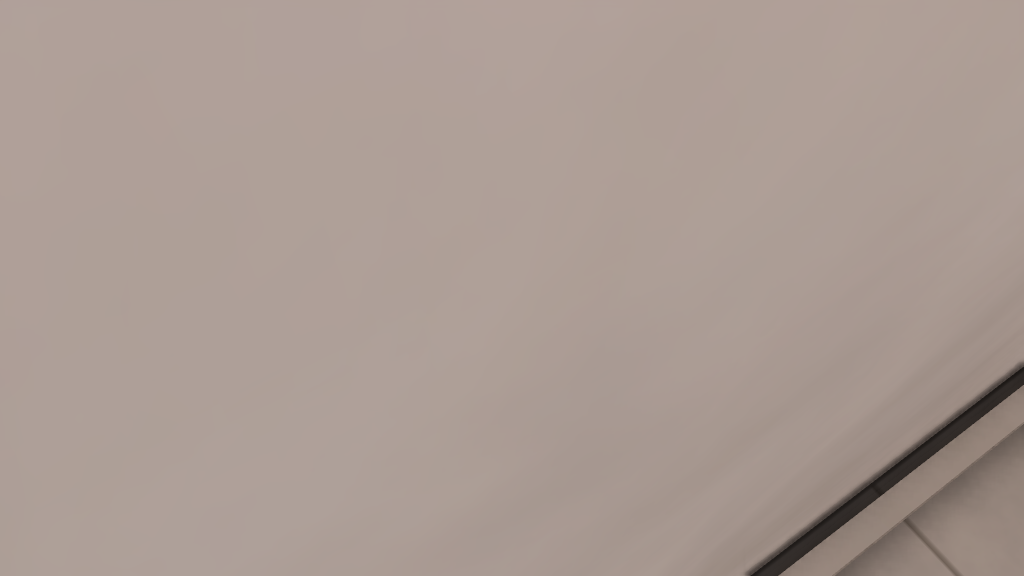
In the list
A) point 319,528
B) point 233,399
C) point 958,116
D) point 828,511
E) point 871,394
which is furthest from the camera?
point 828,511

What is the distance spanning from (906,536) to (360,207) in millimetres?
1036

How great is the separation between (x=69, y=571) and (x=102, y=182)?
0.299 ft

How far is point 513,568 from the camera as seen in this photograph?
365 millimetres

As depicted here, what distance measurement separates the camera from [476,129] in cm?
14.8

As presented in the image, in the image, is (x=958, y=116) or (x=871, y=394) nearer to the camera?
(x=958, y=116)

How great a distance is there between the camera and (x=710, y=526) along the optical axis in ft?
1.925

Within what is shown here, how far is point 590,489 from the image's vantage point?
1.143 ft

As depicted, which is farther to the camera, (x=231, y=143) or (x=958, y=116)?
(x=958, y=116)

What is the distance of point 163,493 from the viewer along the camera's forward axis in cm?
17.1

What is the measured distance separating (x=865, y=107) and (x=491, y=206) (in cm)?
12.0

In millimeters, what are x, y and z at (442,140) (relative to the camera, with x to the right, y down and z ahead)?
(-10, -22, 145)

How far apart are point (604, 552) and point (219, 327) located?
0.336m

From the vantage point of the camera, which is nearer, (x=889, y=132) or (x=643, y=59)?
(x=643, y=59)

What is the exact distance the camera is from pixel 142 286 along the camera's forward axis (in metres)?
0.129

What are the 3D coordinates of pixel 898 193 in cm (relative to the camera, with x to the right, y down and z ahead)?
(12.4, -3.0, 31.1)

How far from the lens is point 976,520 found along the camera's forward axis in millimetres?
1054

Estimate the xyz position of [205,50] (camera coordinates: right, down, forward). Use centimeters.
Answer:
(-3.4, -2.6, 10.7)

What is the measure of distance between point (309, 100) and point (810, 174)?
0.538 feet

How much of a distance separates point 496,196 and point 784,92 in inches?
3.01

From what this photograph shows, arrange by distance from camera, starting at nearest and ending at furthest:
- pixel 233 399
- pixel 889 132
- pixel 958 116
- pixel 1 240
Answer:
pixel 1 240 < pixel 233 399 < pixel 889 132 < pixel 958 116

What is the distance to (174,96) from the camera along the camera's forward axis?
0.109 meters

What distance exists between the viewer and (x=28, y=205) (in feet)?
0.354
